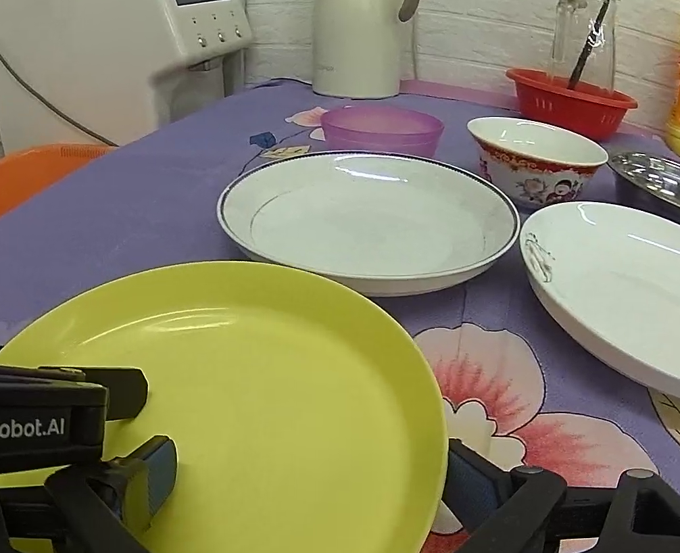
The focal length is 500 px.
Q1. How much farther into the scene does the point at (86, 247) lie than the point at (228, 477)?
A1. 16.1 centimetres

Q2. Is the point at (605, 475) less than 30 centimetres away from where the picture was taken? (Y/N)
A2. Y

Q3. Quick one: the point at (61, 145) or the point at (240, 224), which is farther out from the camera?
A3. The point at (61, 145)

